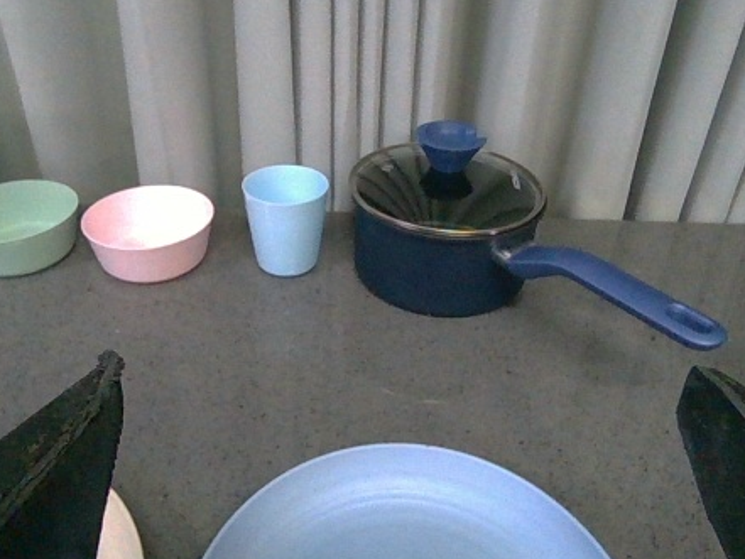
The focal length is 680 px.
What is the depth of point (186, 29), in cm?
62.2
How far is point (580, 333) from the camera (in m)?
0.545
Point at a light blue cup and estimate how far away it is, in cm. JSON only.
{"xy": [281, 230], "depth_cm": 57.8}
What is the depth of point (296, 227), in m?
0.579
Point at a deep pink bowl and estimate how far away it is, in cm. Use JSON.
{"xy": [154, 250], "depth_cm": 57.3}
